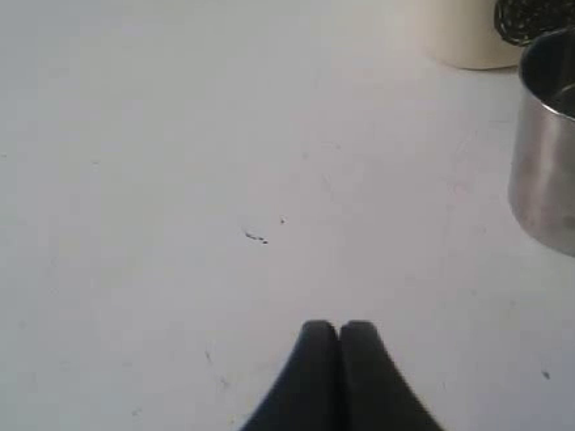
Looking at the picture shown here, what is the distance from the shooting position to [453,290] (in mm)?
293

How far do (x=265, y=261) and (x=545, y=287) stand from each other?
0.435 feet

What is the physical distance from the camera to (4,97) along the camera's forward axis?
46.6 cm

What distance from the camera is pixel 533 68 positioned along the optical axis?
0.926 feet

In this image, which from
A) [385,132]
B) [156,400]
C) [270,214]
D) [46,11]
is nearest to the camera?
[156,400]

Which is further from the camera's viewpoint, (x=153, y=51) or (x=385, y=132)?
(x=153, y=51)

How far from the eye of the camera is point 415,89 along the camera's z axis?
0.413 m

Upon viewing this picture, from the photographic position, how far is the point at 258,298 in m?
0.305

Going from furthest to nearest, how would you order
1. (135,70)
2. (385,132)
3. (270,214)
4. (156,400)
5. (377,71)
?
(135,70) > (377,71) > (385,132) > (270,214) > (156,400)

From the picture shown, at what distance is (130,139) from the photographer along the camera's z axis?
0.412 meters

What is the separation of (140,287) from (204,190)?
7.2 centimetres

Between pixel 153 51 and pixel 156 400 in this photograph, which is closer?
pixel 156 400

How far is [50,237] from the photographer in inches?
13.94

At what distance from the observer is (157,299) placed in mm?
312

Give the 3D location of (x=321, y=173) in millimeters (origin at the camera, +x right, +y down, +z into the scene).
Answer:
(19, -24, 365)

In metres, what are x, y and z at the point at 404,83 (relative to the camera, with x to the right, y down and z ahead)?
(0.077, -0.088, 0.421)

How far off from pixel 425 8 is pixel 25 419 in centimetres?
31.8

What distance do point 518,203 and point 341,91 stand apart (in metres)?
0.154

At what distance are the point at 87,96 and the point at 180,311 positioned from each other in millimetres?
215

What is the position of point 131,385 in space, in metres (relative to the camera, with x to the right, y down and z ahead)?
(-0.065, 0.071, 0.280)

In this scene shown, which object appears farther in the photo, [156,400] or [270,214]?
[270,214]

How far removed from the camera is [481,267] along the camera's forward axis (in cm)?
30.0

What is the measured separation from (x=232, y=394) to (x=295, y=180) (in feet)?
0.442
